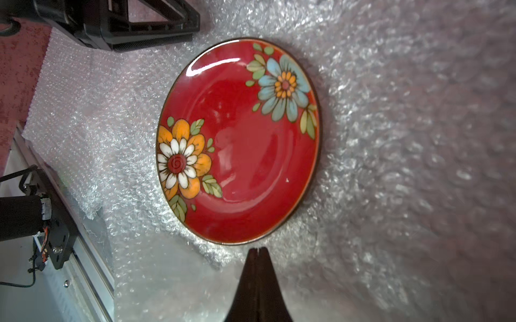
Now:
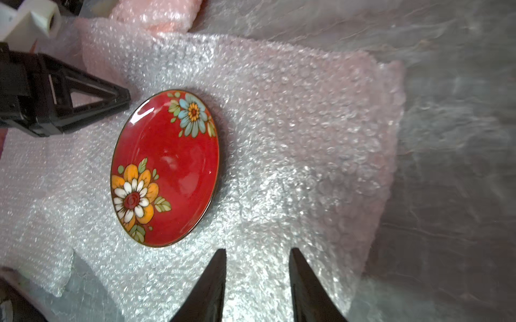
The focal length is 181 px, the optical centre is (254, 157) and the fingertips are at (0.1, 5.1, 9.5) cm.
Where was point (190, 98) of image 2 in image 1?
[287, 64]
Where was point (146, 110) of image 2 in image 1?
[218, 58]
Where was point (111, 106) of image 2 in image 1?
[175, 33]
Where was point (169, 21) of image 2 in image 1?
out of view
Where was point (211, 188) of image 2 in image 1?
[286, 205]
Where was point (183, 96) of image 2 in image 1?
[278, 57]
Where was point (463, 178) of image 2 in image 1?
out of view
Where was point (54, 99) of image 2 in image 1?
[108, 3]
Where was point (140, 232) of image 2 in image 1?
[181, 206]
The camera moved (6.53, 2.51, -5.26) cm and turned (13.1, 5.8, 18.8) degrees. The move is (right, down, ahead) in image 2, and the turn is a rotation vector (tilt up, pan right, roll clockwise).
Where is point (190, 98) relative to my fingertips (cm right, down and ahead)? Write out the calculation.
In image 1: (287, 64)
Lens distortion: small
Corrected for the turn = (287, 64) rotated by (-13.1, -5.8, -18.8) degrees = (244, 109)
Shift in x = 244 − 190 = 54 px
Pixels from centre = 244 − 254 = -10 px
Depth = (focal length × move right − pixels from centre × move ahead) ÷ shift = (181 × 6.53 − (-10) × (-5.26)) ÷ 54 = (1181.93 − 52.6) ÷ 54 = 1129.33 ÷ 54 = 20.9 cm
Right of the camera ≈ -7.4 cm
Down from the camera ≈ -6.4 cm
Offset = (right, down, depth) − fingertips = (-7.4, -6.4, 20.9) − (0.1, 5.1, 9.5) = (-7.5, -11.5, 11.4) cm
If I closed now, would that point be between the fingertips? no
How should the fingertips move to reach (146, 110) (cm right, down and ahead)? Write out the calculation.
In image 1: (218, 58)
Lens distortion: small
Corrected for the turn = (218, 58) rotated by (-13.1, -5.8, -18.8) degrees = (180, 122)
Shift in x = 180 − 146 = 34 px
Pixels from centre = 180 − 254 = -74 px
Depth = (focal length × move right − pixels from centre × move ahead) ÷ shift = (181 × 6.53 − (-74) × (-5.26)) ÷ 34 = (1181.93 − 389.24) ÷ 34 = 792.69 ÷ 34 = 23.3 cm
Right of the camera ≈ -14.0 cm
Down from the camera ≈ -5.7 cm
Offset = (right, down, depth) − fingertips = (-14.0, -5.7, 23.3) − (0.1, 5.1, 9.5) = (-14.1, -10.8, 13.8) cm
If I closed now, would that point be between the fingertips? no
